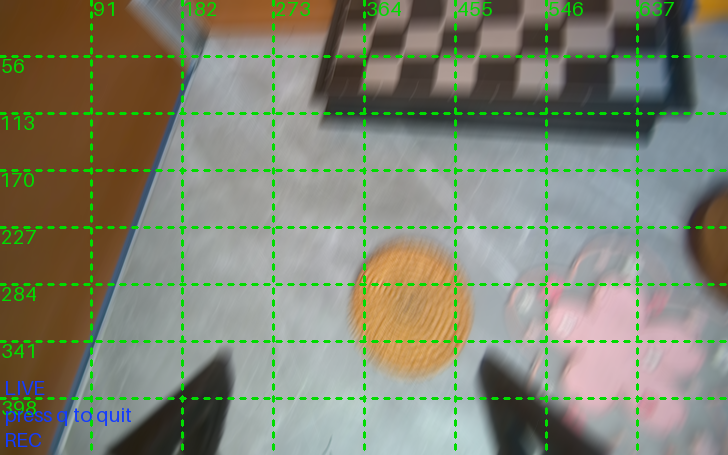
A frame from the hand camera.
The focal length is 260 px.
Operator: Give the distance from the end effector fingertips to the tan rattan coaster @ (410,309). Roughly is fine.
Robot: 149 millimeters
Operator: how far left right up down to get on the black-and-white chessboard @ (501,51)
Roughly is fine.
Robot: 140 millimeters to the right; 115 millimeters up
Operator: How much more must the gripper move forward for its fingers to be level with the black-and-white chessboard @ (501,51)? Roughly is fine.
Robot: 217 millimeters
